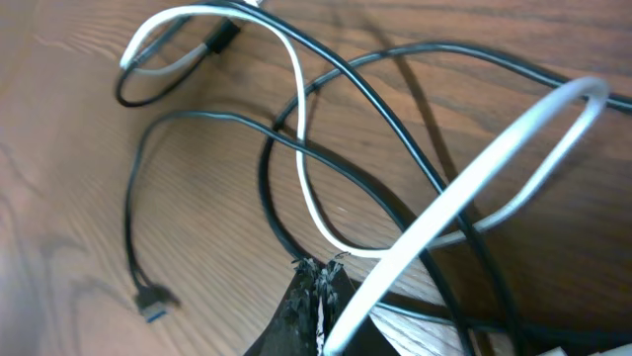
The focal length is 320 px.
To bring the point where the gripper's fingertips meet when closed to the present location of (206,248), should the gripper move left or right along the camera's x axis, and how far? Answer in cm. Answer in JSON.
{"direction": "left", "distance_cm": 6.9}

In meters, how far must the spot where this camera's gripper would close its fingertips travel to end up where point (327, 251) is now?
0.066

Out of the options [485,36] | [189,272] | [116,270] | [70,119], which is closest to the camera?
[485,36]

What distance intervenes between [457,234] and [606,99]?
71 millimetres

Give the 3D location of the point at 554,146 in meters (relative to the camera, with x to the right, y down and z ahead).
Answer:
(0.092, -0.011, 0.121)

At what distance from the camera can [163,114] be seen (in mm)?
281

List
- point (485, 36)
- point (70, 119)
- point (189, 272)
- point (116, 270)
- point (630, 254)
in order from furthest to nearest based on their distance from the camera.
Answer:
point (70, 119), point (116, 270), point (189, 272), point (485, 36), point (630, 254)

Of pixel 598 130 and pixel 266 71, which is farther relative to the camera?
pixel 266 71

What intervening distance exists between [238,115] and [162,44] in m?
0.163

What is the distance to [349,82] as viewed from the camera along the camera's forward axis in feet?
0.593

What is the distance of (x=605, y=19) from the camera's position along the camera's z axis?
12.3cm

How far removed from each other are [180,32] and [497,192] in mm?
303

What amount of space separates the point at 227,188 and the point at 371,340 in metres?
0.167

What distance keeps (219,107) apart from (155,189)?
0.281 feet

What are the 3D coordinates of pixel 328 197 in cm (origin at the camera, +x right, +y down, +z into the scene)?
(0.8, 1.1, 16.8)

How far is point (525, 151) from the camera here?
0.411ft

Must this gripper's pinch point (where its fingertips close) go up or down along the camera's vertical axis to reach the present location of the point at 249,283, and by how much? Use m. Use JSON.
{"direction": "down", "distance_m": 0.026}

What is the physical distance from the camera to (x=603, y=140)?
0.113m

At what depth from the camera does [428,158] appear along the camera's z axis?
0.146 meters

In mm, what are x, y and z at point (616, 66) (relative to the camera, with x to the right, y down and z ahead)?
(112, -40, 117)

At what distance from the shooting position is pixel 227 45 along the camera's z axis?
0.835ft

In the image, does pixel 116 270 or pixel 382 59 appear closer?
pixel 382 59

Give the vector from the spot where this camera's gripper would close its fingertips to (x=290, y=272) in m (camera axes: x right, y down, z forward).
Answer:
(-0.012, 0.016, 0.074)

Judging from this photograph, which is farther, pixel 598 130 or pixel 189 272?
pixel 189 272

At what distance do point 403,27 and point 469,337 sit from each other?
15.0cm

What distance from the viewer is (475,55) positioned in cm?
14.5

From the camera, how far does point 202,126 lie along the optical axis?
9.63 inches
